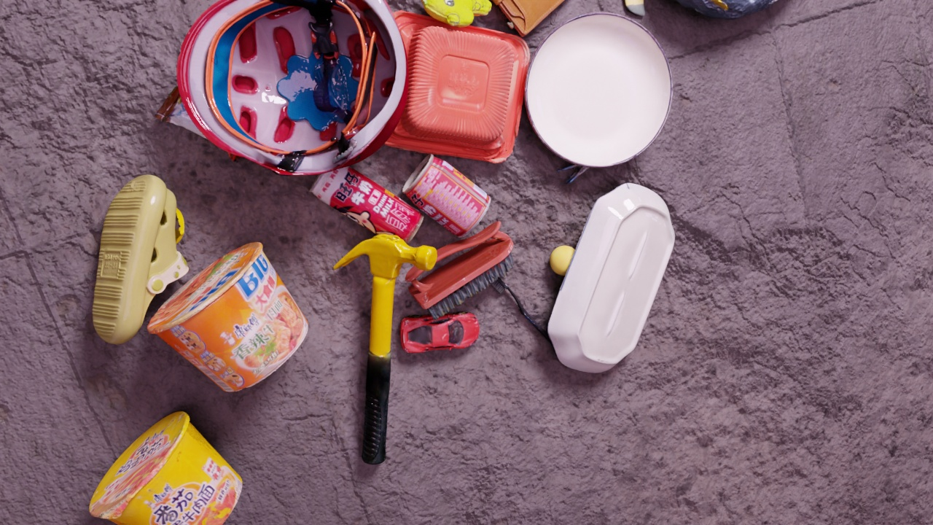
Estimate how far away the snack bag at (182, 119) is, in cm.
77.1
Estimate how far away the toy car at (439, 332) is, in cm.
87.2
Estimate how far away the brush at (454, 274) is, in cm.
84.9
